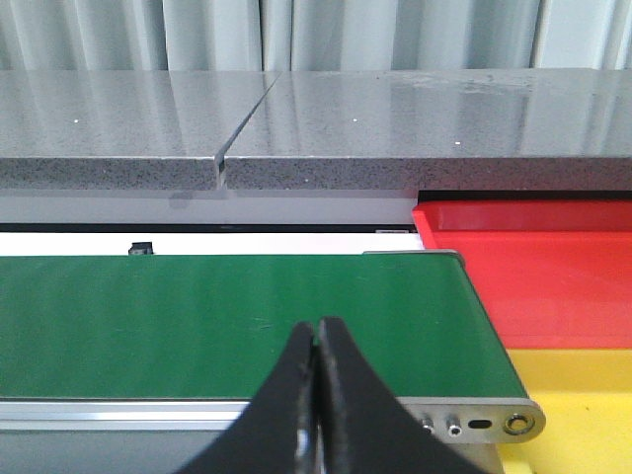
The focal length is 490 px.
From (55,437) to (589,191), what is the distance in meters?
0.541

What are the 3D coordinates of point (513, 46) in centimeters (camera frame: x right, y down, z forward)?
(43.9, -39.2, 107.8)

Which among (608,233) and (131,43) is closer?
(608,233)

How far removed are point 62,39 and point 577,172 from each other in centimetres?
113.9

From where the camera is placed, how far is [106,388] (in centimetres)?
26.1

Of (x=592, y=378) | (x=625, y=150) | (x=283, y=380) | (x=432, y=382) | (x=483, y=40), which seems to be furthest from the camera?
(x=483, y=40)

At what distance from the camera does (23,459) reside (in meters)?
0.273

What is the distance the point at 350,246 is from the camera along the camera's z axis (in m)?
0.542

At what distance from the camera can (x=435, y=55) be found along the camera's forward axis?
1.096 m

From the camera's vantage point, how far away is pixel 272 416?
0.244 ft

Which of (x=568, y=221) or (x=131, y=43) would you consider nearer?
(x=568, y=221)

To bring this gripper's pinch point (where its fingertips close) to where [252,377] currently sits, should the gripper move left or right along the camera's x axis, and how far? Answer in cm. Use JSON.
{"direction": "left", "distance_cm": 3.6}

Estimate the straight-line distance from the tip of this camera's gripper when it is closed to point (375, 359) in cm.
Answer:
16.9

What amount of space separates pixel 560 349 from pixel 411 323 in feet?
0.369

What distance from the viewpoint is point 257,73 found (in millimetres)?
1060

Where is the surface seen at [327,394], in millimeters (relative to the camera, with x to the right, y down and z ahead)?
(2, 30, 86)

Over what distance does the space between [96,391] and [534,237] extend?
1.535 ft

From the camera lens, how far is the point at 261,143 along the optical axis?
0.570 m

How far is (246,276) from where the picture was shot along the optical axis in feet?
1.178

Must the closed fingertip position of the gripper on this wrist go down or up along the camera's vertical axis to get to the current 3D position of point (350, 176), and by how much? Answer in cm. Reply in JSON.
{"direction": "up", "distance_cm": 8.6}

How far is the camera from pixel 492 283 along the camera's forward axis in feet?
1.523

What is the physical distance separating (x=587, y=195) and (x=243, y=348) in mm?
440

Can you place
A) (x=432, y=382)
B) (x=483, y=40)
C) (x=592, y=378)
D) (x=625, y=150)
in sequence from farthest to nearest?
(x=483, y=40) > (x=625, y=150) > (x=592, y=378) > (x=432, y=382)

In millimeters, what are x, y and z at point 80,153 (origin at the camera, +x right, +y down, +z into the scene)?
(-259, -80, 544)

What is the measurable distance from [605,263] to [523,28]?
29.16 inches

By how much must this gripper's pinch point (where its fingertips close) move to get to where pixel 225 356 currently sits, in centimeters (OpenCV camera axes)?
(-5.3, 4.4, 16.4)

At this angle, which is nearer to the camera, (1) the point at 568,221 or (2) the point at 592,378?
(2) the point at 592,378
